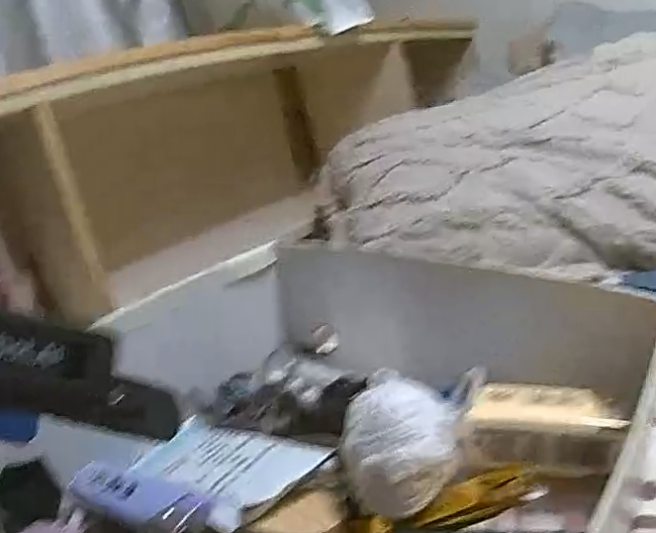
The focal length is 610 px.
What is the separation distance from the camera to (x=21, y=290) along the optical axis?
0.609 m

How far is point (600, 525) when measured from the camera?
0.135 m

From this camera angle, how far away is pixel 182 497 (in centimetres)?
22.5

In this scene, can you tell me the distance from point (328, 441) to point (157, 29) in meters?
0.934

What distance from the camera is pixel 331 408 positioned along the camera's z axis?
1.016 ft

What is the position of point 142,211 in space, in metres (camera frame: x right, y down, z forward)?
(-0.282, -0.091, 0.923)

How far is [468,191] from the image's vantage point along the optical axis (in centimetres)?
59.3

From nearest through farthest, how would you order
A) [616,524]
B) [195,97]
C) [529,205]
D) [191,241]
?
[616,524]
[529,205]
[191,241]
[195,97]

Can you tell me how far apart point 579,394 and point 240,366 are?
0.731 feet

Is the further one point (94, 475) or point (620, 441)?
point (94, 475)

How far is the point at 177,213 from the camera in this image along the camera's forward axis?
3.200 ft

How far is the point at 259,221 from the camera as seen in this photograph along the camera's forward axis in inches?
38.35

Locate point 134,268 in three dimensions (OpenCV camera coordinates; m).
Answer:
(-0.274, -0.001, 0.845)

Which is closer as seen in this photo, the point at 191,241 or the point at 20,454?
the point at 20,454

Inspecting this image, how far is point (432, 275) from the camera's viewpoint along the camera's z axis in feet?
1.150

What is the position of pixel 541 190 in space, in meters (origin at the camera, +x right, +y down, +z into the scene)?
(0.217, -0.084, 0.595)

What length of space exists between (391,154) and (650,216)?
291mm

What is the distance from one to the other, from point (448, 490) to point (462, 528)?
0.017m

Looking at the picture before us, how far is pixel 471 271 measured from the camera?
334 millimetres

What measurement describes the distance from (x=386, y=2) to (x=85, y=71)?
998 mm

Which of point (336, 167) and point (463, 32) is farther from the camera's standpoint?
point (463, 32)

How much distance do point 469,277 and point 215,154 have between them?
78.7cm

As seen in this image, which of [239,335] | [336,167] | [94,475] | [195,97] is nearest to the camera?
[94,475]
